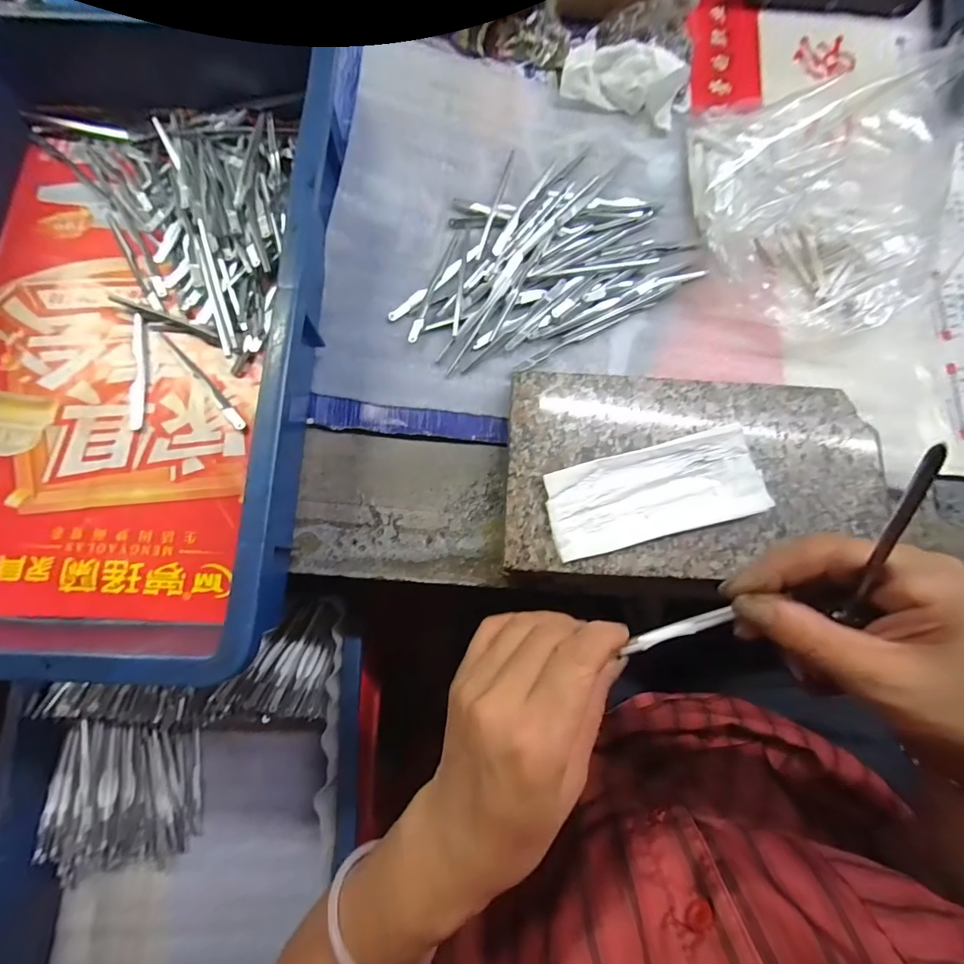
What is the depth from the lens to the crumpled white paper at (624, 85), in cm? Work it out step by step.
Opposite edges: (568, 51), (685, 89)
True size across the line of sight: about 10.1 cm
Size in pixels = sqrt((685 - 568)^2 + (89 - 51)^2) = 123 px
Focal length: about 430 px
Depth = focal length * true size / size in pixels = 430 * 10.1 / 123 = 35.3 cm
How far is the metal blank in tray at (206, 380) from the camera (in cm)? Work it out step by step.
Opposite edges: (167, 333), (245, 432)
True size across the line of sight: about 9.1 cm
Size in pixels = sqrt((245 - 167)^2 + (432 - 333)^2) = 126 px
Depth = focal length * true size / size in pixels = 430 * 9.1 / 126 = 31.1 cm
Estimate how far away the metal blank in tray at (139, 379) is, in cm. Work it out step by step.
Opposite edges: (141, 315), (135, 432)
True size across the line of sight: about 8.4 cm
Size in pixels = sqrt((141 - 135)^2 + (432 - 315)^2) = 117 px
Depth = focal length * true size / size in pixels = 430 * 8.4 / 117 = 30.9 cm
